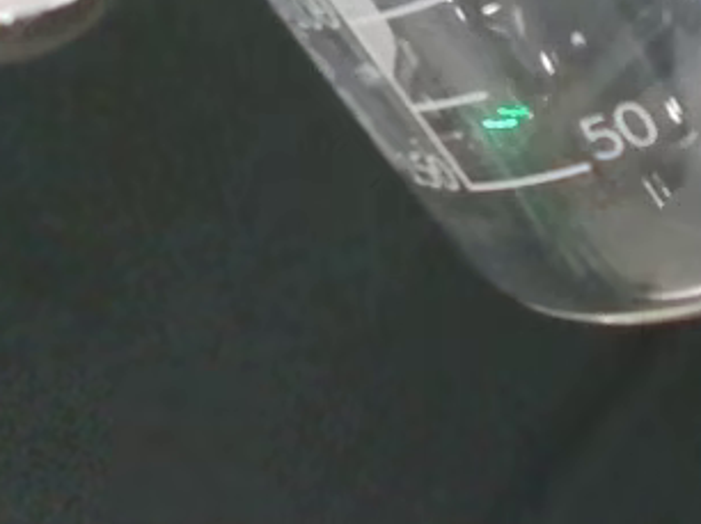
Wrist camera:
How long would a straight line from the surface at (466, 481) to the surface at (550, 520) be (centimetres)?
2.4
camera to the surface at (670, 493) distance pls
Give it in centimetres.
31.8
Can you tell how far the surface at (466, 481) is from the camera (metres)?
0.294
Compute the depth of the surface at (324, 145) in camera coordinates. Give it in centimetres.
26.5
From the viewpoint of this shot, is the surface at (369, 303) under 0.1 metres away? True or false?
False.
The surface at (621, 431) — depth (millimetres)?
309
